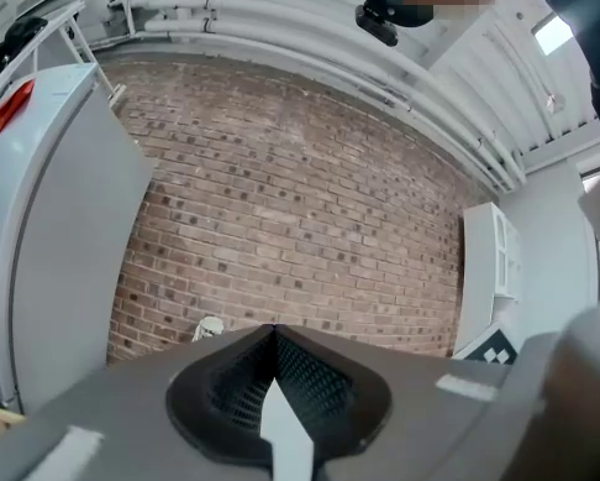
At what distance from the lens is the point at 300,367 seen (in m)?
0.081

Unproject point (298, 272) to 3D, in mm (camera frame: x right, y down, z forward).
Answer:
(-7, 146, 847)

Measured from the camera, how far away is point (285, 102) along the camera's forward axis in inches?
38.06

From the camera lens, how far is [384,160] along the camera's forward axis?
113.1 centimetres

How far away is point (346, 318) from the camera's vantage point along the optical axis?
0.894 meters

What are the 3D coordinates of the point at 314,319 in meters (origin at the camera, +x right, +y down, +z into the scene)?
(0.072, 0.368, 0.842)

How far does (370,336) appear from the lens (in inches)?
36.50

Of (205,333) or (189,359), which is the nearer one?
(189,359)

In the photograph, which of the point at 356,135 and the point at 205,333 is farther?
the point at 356,135

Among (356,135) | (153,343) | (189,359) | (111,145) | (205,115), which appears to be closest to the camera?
(189,359)

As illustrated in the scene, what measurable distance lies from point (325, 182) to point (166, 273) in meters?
0.879

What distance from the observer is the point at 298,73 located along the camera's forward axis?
1.045 meters

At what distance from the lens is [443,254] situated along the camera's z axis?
1.205m

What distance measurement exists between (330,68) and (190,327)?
1.617 m

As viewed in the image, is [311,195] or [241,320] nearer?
[241,320]

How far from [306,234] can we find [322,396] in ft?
2.700

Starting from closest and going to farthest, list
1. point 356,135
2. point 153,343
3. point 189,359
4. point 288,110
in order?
point 189,359 → point 153,343 → point 288,110 → point 356,135

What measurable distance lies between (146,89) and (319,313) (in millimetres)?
1614

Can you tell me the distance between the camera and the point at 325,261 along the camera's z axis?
0.897m

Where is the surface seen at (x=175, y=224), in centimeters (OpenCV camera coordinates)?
(-53.5, -7.0, 70.0)

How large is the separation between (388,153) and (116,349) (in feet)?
6.143

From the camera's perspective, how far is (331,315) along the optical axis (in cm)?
87.1

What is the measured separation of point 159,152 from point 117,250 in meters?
0.517
